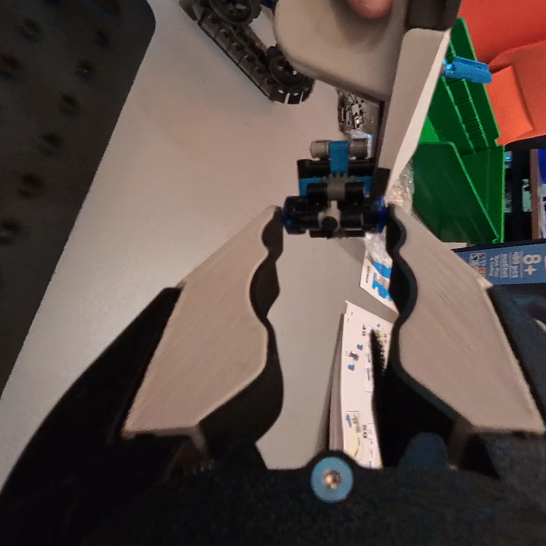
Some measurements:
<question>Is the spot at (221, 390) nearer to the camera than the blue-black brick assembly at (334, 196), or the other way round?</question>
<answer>The spot at (221, 390).</answer>
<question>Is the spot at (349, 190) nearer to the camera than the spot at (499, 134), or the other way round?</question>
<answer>The spot at (349, 190).</answer>
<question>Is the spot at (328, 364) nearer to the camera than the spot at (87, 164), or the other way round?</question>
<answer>The spot at (87, 164).</answer>
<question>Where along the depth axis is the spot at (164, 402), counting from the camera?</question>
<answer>0.07 m.</answer>
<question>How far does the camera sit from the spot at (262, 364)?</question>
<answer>0.08 m.</answer>
